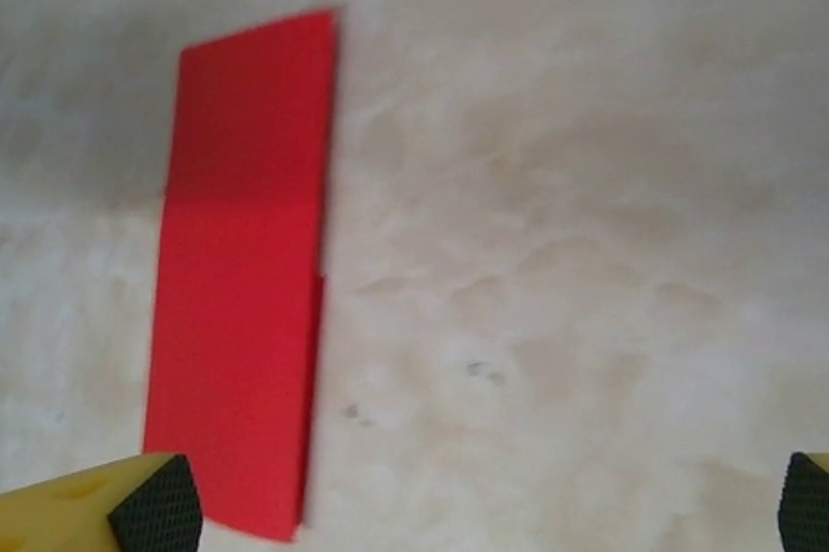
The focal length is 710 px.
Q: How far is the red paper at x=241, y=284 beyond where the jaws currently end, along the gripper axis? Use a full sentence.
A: Counting only the direction the gripper points, the red paper at x=241, y=284 is ahead of the jaw tips by 0.178 m.
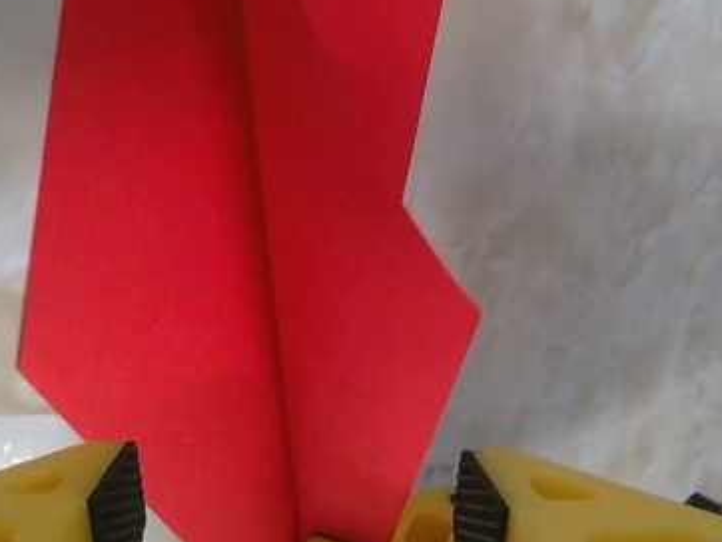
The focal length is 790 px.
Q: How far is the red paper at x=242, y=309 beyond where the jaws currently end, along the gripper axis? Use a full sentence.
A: Counting only the direction the gripper points, the red paper at x=242, y=309 is ahead of the jaw tips by 0.078 m.
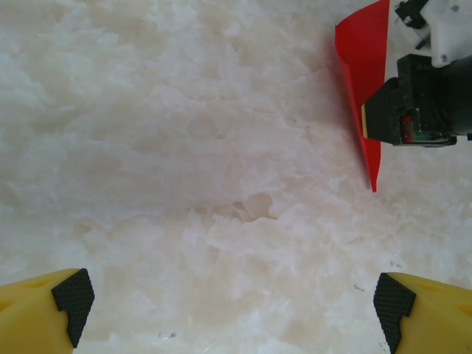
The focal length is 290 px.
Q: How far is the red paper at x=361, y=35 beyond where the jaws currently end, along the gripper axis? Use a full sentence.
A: Counting only the direction the gripper points, the red paper at x=361, y=35 is ahead of the jaw tips by 0.306 m.
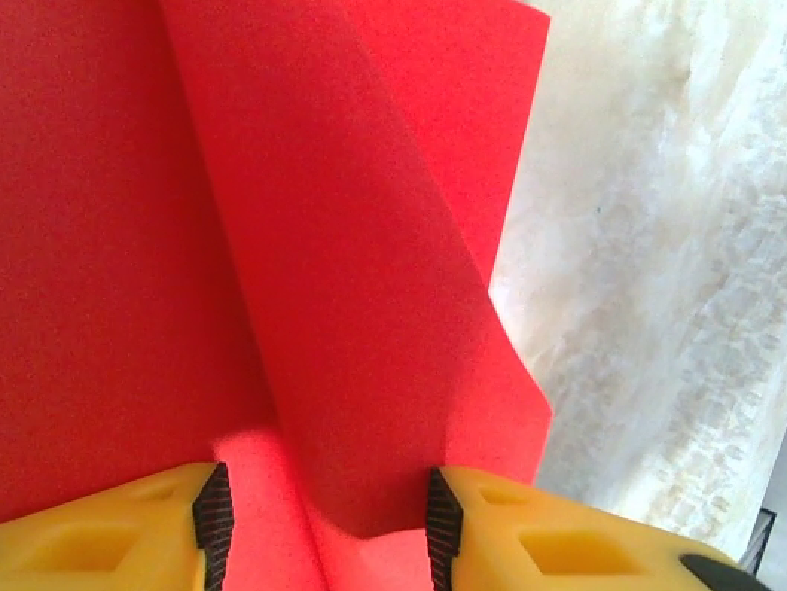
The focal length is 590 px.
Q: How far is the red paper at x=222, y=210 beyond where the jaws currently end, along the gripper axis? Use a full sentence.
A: Counting only the direction the gripper points, the red paper at x=222, y=210 is ahead of the jaw tips by 0.007 m.
